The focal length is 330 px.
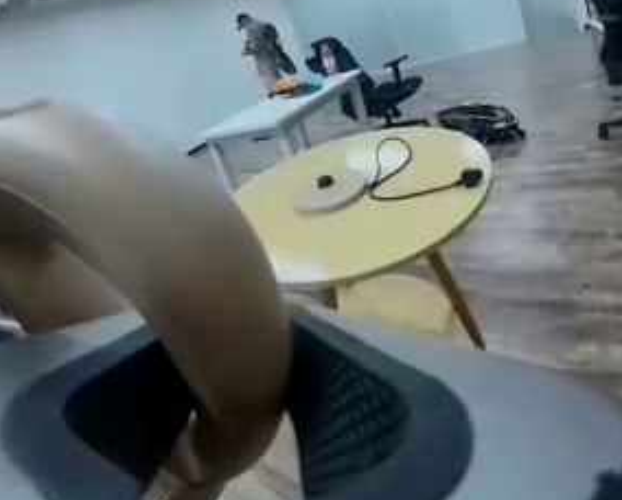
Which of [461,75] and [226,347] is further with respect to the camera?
[461,75]

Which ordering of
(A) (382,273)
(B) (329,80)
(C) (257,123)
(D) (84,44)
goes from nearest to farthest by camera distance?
1. (A) (382,273)
2. (C) (257,123)
3. (B) (329,80)
4. (D) (84,44)

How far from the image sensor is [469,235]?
153.8 centimetres

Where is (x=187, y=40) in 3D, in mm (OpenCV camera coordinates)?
(-1834, -3109, 4064)

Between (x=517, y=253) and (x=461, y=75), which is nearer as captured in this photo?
(x=517, y=253)

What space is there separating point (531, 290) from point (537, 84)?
8.637ft

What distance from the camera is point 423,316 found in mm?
934

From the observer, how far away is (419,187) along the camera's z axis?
583 mm

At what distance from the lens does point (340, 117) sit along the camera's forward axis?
3714 millimetres

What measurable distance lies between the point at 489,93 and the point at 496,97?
0.722ft

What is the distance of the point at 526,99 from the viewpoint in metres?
2.529

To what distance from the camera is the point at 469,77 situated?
357.0 centimetres

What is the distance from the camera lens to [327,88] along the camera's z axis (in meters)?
1.494

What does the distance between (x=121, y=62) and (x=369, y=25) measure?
4.292 m

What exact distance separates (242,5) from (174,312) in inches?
252.32

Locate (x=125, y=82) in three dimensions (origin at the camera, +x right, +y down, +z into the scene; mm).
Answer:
(-2446, -2123, 3528)

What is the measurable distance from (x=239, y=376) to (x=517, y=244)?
158.4 centimetres

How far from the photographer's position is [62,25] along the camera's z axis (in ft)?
8.862

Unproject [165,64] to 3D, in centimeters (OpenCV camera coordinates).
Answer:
(-206.1, -257.5, 388.6)

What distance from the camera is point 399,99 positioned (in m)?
2.263

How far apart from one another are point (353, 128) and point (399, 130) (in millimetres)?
2645

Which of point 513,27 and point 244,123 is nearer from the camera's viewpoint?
point 244,123

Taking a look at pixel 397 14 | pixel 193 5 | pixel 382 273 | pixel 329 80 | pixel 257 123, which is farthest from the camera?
pixel 397 14
